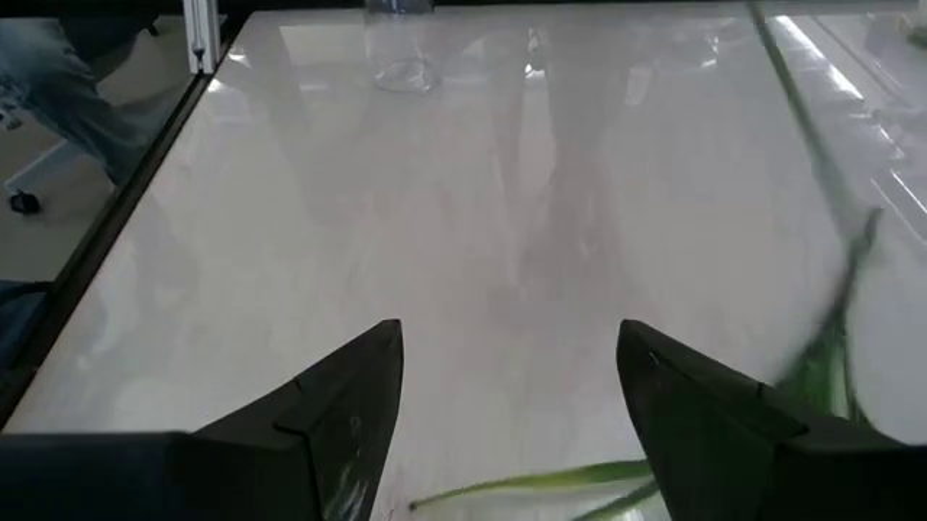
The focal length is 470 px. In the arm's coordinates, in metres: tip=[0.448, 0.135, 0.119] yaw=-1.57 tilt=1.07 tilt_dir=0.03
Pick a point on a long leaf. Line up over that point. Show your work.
Long leaf: at (613, 471)
Going straight down, the gripper lands at: (510, 485)
Offset right in the picture ≈ 0.044 m
Offset up in the picture ≈ 0.005 m
Picture right, in the arm's axes = (cos(yaw), sin(yaw)) = (cos(-1.57), sin(-1.57)) = (0.001, -1.000)
Picture up, in the arm's axes = (-sin(yaw), cos(yaw)) = (1.000, 0.001)
Move = offset right × picture right + offset up × picture up = 0.044 × (0.001, -1.000) + 0.005 × (1.000, 0.001) = (0.005, -0.044) m
Target = tip + move = (0.448, 0.135) + (0.005, -0.044) = (0.453, 0.091) m
Length of the move = √(0.005² + (-0.044)²) = 0.044 m
Lined up to begin with (within 0.02 m)? 0.044 ≥ 0.02, so no
